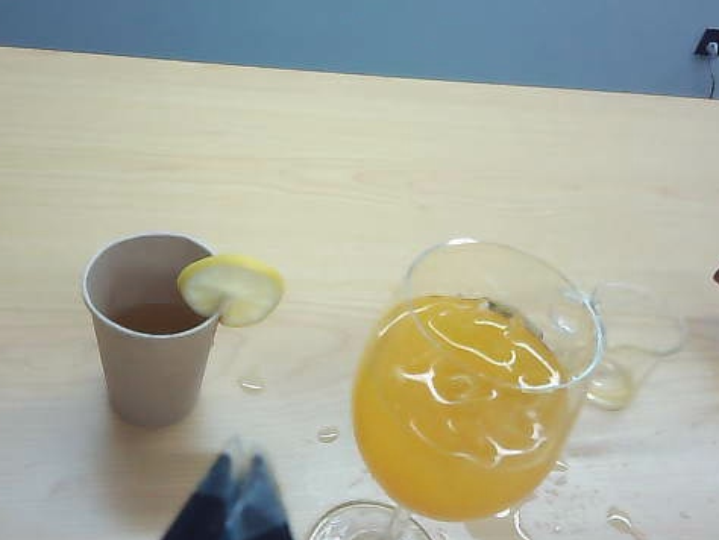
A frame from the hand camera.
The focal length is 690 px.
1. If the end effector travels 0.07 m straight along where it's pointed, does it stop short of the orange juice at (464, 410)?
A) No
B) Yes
B
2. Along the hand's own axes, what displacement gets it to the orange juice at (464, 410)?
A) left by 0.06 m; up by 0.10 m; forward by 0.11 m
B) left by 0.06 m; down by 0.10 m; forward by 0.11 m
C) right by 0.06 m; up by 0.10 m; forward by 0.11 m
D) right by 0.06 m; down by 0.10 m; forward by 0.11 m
D
